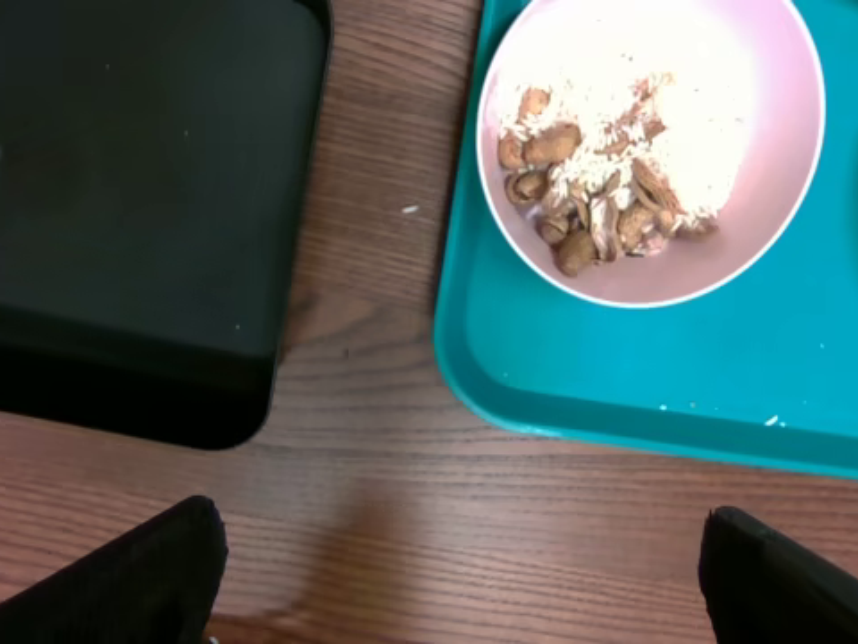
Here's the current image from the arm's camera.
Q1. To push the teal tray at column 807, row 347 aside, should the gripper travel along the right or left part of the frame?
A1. right

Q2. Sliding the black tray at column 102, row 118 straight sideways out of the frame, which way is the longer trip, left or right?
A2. right

